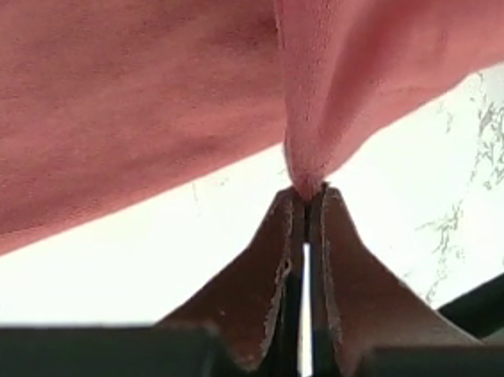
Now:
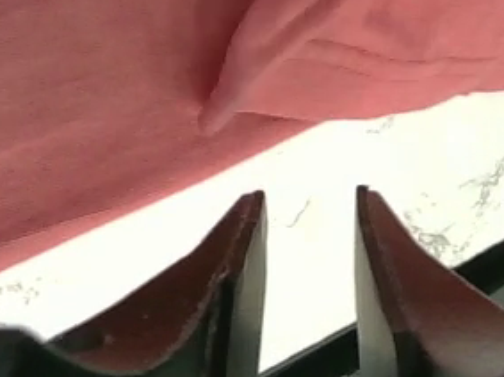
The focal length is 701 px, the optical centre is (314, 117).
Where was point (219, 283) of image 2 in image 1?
on the gripper
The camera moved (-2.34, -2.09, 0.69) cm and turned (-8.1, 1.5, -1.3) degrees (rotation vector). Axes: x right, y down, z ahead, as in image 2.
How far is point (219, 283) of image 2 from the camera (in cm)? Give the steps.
In image 1: it moves with the camera, so can't triangulate
Depth ≈ 9.3 cm
